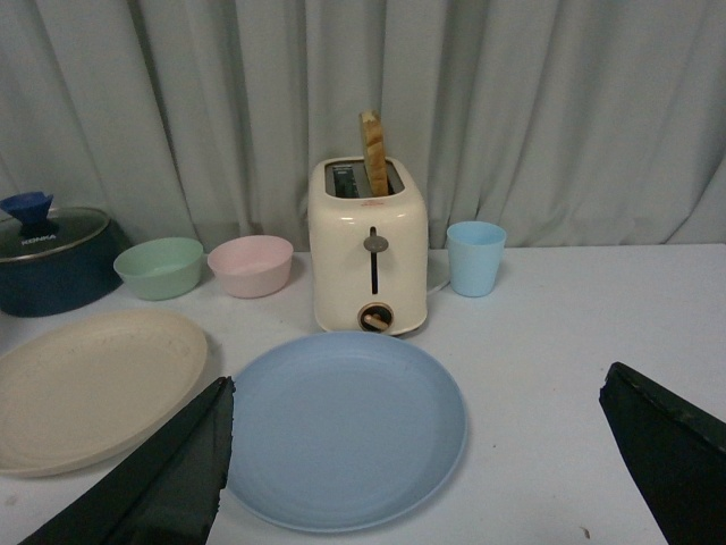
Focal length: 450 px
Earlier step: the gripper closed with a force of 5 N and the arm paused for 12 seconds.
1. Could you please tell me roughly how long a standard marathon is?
About 42.2 kilometres
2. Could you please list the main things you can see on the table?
Toaster with bread, plates, bowls, cup, pot
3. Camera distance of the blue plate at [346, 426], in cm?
roughly 41.3 cm
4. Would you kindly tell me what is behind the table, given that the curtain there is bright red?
The curtain behind the table is actually grey, not bright red.
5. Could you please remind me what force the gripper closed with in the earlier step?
The gripper closed with a force of 5 N.
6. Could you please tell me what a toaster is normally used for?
Browning slices of bread
